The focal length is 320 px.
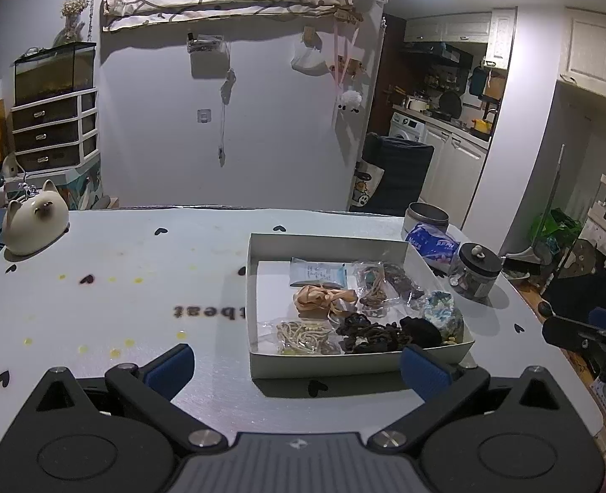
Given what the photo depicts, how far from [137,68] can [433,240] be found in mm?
1213

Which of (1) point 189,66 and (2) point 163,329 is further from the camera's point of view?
(1) point 189,66

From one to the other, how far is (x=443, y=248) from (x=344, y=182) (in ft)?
2.787

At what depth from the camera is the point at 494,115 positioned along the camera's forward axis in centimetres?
178.0

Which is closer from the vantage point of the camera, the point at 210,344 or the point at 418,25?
the point at 210,344

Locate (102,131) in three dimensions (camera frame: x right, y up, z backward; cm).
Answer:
(-84.4, 50.9, -107.1)

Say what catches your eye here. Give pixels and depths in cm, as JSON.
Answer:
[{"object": "blue-green patterned scrunchie", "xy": [442, 314], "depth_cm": 42.3}, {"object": "pale blue packet", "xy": [319, 272], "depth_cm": 54.8}, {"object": "dark brown scrunchie", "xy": [372, 333], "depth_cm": 37.8}, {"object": "pale worktop", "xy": [109, 304], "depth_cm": 41.9}, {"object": "orange ribbon bow", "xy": [322, 299], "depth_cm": 46.1}]

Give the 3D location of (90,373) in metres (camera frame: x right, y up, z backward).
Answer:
(-0.273, -0.157, -0.311)

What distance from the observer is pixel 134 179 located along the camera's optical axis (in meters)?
1.216

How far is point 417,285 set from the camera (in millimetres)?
553

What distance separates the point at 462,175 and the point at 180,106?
193.4 centimetres

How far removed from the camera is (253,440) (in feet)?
0.179

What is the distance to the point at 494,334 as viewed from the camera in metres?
0.474

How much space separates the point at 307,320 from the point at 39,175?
1.122 metres

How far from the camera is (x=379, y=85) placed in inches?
120.34

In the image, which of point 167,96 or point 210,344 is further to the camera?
point 167,96

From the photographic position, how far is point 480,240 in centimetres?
188.0

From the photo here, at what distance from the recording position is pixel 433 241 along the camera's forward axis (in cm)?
63.6
